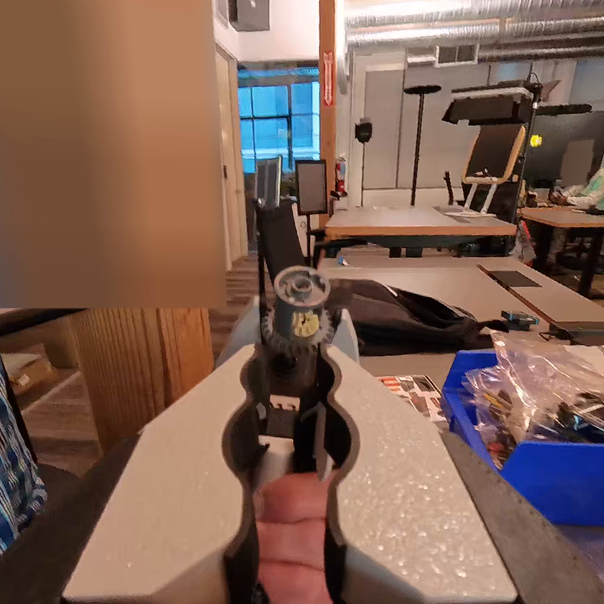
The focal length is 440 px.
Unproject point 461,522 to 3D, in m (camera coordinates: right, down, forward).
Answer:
(0.027, 0.038, 0.069)

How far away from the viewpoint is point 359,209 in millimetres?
2751

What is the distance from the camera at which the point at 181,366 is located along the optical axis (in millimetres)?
698

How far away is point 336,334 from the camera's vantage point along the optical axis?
176 mm

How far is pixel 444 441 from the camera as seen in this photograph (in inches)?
3.50

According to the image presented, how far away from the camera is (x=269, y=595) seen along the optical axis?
184 millimetres

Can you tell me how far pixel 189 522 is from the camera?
6.7 centimetres

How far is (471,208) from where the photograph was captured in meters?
2.428

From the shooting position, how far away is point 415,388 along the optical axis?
2.243 ft

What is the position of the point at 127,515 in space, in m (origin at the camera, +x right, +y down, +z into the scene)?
(-0.030, 0.037, 0.068)

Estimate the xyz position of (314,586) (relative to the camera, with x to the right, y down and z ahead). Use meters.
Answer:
(0.006, 0.136, 0.185)

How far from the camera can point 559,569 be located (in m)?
0.061
